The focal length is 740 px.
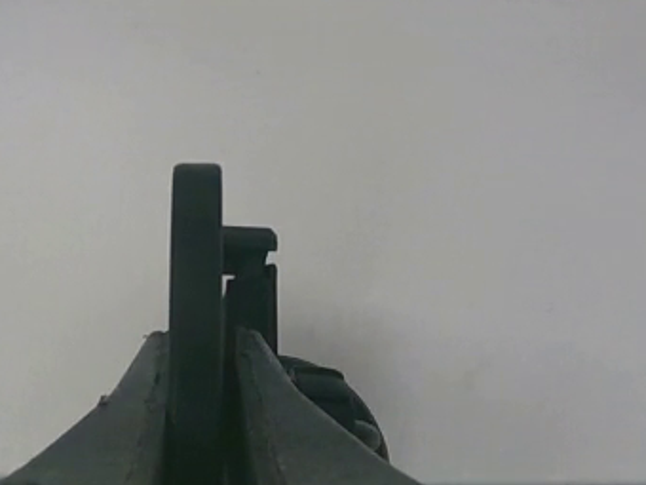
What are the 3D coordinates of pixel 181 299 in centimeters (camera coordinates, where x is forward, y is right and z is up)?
(11.2, -2.2, -0.9)

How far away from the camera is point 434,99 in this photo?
47.0 centimetres

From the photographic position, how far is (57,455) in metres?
0.083

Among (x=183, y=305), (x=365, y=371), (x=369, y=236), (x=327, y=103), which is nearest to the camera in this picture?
(x=183, y=305)

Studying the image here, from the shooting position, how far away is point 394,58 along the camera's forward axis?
0.481m

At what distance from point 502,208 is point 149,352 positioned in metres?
0.346

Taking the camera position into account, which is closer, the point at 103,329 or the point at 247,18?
the point at 103,329

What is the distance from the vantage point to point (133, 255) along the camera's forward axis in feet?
1.442

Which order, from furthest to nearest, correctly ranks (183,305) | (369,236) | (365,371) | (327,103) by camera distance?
(327,103)
(369,236)
(365,371)
(183,305)

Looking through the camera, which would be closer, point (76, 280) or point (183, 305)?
point (183, 305)

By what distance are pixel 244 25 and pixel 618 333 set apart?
29.3 centimetres

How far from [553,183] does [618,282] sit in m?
0.066

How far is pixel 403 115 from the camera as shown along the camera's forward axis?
1.532 feet

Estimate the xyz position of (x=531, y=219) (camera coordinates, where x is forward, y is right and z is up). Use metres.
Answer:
(0.442, 0.116, 0.013)

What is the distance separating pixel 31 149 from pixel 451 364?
0.294 metres

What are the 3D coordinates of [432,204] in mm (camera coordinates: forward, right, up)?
(446, 62, 22)

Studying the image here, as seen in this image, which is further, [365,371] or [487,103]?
[487,103]

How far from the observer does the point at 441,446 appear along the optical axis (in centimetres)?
39.9

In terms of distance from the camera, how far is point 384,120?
1.529 feet

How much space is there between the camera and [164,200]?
0.452 meters

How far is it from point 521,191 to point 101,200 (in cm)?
25.1

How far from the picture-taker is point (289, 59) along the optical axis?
19.00 inches

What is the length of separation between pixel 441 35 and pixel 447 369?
0.212 metres
